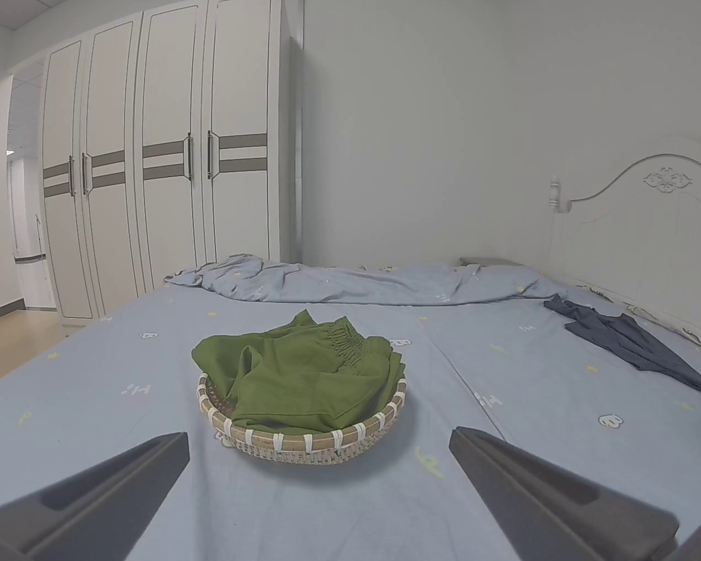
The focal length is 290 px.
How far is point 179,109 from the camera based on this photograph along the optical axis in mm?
1175

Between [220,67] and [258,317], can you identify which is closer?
[258,317]

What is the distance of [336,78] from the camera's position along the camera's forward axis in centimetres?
168.4

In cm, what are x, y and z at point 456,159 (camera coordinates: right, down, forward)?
(74.6, -84.2, 188.3)

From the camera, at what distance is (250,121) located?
4.077ft

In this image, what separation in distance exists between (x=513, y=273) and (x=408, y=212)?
0.951 m

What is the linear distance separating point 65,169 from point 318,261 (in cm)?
172.9

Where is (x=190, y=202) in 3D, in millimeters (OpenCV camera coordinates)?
(-802, -410, 1300)

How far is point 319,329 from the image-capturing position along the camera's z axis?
1.501ft

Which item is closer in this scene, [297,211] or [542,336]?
[542,336]

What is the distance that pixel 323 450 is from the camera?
241 millimetres

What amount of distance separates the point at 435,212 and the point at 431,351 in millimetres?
1548

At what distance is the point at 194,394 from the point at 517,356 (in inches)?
25.89

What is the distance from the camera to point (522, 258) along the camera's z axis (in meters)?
1.892

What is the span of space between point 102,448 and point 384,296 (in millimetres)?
838

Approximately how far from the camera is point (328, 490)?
26.1cm

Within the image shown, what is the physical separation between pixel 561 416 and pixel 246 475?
0.482 m

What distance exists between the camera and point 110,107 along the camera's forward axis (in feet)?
3.603

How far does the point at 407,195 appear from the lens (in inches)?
75.33

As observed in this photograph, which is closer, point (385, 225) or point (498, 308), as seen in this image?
point (498, 308)

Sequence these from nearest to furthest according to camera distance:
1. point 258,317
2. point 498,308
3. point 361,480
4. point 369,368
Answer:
point 361,480
point 369,368
point 258,317
point 498,308

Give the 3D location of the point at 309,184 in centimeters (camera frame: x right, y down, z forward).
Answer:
(-25.9, -63.5, 183.4)

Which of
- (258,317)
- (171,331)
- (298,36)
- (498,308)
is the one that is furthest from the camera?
(298,36)
